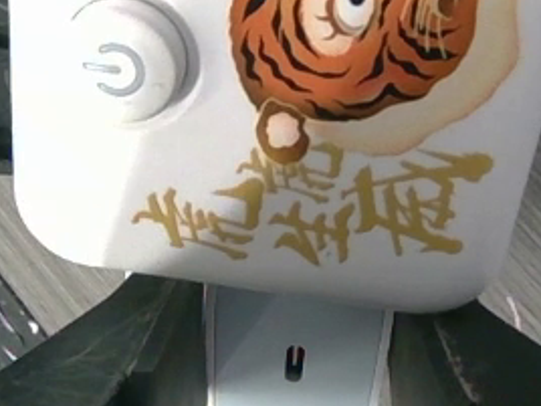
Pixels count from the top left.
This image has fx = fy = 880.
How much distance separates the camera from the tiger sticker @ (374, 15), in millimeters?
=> 82
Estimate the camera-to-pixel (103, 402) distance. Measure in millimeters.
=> 81
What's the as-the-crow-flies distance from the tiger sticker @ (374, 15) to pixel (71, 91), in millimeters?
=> 32
